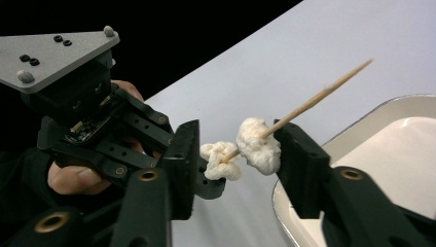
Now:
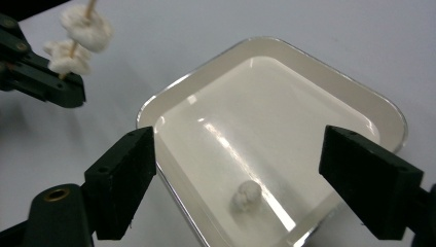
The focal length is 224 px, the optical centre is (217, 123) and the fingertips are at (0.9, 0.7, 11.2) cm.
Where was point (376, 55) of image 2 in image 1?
out of view
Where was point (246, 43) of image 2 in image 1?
[392, 104]
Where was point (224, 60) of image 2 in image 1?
[365, 125]
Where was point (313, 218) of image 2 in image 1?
out of view
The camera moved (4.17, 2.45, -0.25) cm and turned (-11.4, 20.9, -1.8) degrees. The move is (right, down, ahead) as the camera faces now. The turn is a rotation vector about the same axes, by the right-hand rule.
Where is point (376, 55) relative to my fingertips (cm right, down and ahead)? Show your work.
Match in image 1: out of view, so can't triangulate
Depth ≈ 19.8 cm
Right of the camera ≈ 14.2 cm
Down from the camera ≈ -6.1 cm
From the fingertips = (right, down, depth) - fingertips = (14.2, -6.1, 19.8) - (0.9, 0.7, 11.2) = (13.3, -6.8, 8.6) cm
Between the fingers? no
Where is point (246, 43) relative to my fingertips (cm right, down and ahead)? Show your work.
Match in image 1: (392, 104)
Lens distortion: small
Corrected for the turn = (392, 104) rotated by (11.4, -20.9, 1.8) degrees = (290, 69)
Shift in x = 290 - 246 = 44 px
Pixels from centre = 290 - 217 = 73 px
Depth = (focal length · move right - pixels from centre · move ahead) / shift = (224 · 4.17 - 73 · (-0.25)) / 44 = (934.08 - (-18.25)) / 44 = 952.33 / 44 = 21.6 cm
Right of the camera = (x - centre x) · depth / focal length = (246 - 217) · 21.6 / 224 = 2.8 cm
Down from the camera = (y - centre y) · depth / focal length = (43 - 123) · 21.6 / 224 = -7.7 cm
From the fingertips = (right, down, depth) - fingertips = (2.8, -7.7, 21.6) - (0.9, 0.7, 11.2) = (1.9, -8.4, 10.4) cm
Between the fingers? no
